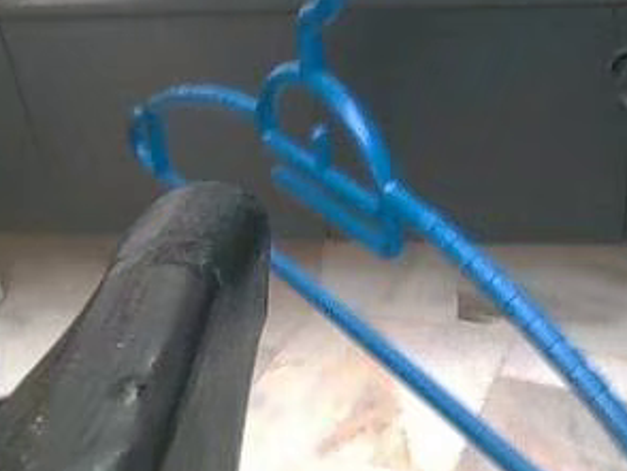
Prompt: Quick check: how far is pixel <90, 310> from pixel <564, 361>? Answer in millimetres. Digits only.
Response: 152

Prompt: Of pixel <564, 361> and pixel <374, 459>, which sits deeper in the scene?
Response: pixel <374, 459>

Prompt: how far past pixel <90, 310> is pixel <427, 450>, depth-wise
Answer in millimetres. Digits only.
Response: 1024

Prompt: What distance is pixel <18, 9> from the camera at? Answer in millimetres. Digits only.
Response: 1006

